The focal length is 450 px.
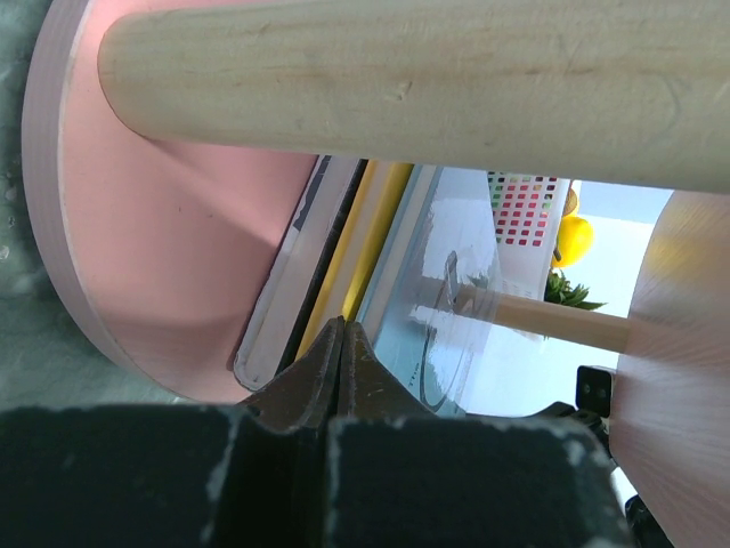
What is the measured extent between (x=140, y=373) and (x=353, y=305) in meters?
0.071

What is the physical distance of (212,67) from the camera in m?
0.087

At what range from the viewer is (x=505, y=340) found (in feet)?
2.848

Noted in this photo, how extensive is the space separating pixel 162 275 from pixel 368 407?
83 millimetres

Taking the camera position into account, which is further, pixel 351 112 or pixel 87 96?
pixel 87 96

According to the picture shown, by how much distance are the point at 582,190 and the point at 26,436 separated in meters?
0.844

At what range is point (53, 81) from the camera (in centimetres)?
9.9

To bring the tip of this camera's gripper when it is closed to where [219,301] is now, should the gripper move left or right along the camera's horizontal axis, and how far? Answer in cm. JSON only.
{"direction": "left", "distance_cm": 4.4}

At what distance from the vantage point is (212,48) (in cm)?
8.7

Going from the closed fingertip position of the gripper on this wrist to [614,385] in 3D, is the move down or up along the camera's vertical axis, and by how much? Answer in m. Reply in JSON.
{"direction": "down", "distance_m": 0.073}

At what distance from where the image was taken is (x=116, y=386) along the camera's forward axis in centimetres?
15.7

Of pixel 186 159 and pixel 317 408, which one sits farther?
pixel 186 159

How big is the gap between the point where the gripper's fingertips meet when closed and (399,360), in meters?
0.039

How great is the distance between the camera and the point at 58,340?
135 millimetres

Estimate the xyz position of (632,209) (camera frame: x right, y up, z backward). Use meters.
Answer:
(0.465, 0.116, -0.765)

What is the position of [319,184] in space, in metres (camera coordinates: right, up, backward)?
(-0.018, 0.038, -0.182)

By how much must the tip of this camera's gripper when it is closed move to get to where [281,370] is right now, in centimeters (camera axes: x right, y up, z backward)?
(-2.3, -1.5, -0.7)

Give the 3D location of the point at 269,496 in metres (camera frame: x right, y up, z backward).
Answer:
(-0.010, -0.024, -0.049)

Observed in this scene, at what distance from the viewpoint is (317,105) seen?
7.9cm

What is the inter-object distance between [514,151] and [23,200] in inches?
4.95

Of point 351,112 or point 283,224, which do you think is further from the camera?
point 283,224

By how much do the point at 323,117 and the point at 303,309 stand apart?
0.092 m

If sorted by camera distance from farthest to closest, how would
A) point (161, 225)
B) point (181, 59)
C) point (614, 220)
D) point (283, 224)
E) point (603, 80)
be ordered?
point (614, 220), point (283, 224), point (161, 225), point (181, 59), point (603, 80)

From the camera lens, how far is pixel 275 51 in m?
0.080

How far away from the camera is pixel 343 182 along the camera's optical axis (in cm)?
17.7

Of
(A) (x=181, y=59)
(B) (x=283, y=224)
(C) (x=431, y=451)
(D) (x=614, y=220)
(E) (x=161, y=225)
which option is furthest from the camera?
(D) (x=614, y=220)
